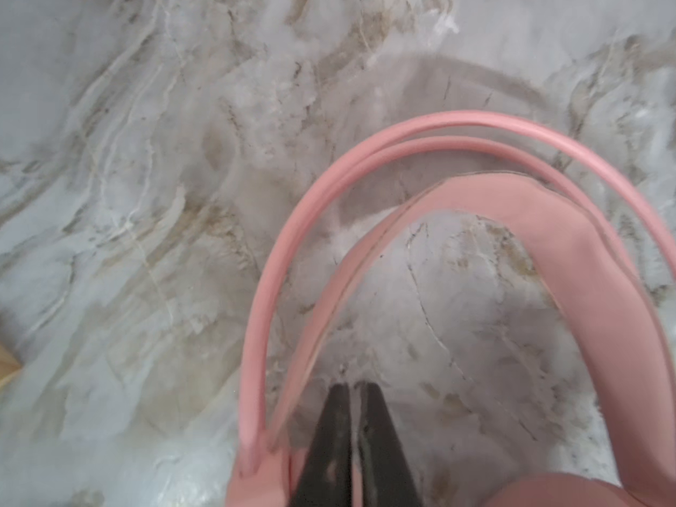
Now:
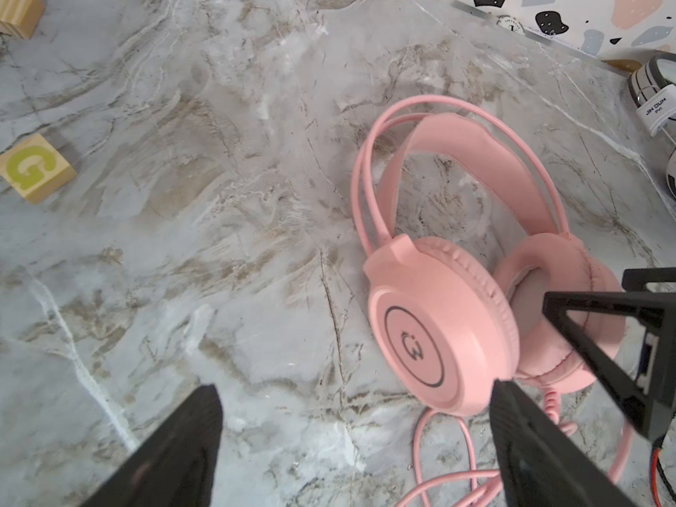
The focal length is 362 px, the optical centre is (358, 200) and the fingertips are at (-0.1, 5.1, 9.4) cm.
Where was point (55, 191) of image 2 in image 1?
out of view
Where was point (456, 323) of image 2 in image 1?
out of view
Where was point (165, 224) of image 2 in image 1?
[168, 445]
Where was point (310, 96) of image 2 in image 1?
[418, 174]
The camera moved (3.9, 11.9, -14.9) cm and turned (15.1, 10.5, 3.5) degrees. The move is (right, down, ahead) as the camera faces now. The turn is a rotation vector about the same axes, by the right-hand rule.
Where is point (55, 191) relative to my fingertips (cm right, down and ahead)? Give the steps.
Match in image 1: out of view, so can't triangulate
Depth by eye ≈ 23.8 cm
Right of the camera = (x − centre x) × depth / focal length = (55 − 358) × 23.8 / 362 = -19.9 cm
Down from the camera = (y − centre y) × depth / focal length = (191 − 200) × 23.8 / 362 = -0.6 cm
Offset = (right, down, depth) − fingertips = (-19.9, -0.6, 23.8) − (-0.1, 5.1, 9.4) = (-19.8, -5.7, 14.4) cm
Would closing now pinch that exact spot? no
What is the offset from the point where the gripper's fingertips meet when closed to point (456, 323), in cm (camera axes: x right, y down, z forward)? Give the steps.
Match in image 1: out of view, so can't triangulate
Depth by eye ≈ 19.6 cm
Right of the camera ≈ 5.3 cm
Down from the camera ≈ 6.2 cm
Offset = (right, down, depth) − fingertips = (5.3, 6.2, 19.6) − (-0.1, 5.1, 9.4) = (5.4, 1.1, 10.2) cm
Would closing now pinch that exact spot? no
